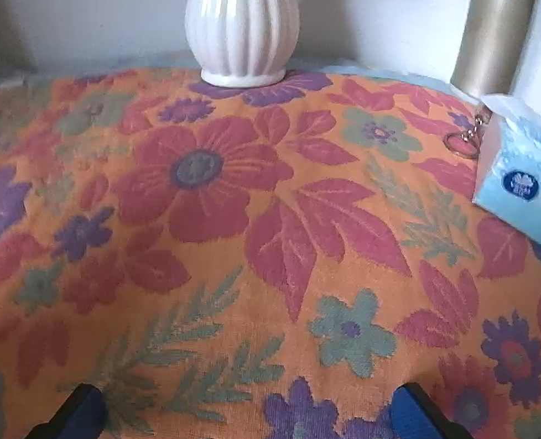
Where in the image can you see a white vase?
(242, 9)

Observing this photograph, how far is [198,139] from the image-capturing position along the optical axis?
0.205 metres

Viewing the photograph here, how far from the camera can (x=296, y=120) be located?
0.224 m

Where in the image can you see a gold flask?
[497,25]

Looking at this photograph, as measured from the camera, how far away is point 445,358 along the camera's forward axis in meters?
0.111

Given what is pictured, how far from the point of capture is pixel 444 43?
31.7 centimetres

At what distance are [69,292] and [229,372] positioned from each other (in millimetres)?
78

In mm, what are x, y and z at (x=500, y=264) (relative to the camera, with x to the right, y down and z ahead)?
(119, 16, 146)

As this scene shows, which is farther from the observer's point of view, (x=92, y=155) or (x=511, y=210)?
(x=92, y=155)

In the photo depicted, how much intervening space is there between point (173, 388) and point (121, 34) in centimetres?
39.7

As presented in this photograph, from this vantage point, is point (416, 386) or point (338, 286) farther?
point (338, 286)

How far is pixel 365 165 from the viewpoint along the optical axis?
0.192 meters

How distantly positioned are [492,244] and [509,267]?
16 millimetres

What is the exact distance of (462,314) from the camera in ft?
0.410

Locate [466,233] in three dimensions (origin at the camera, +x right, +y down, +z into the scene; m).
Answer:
(0.103, 0.002, 0.160)

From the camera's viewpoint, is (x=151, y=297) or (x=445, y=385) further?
(x=151, y=297)

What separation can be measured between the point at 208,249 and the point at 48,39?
1.343 feet

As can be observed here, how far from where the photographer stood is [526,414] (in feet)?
0.301

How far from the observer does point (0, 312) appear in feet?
0.372
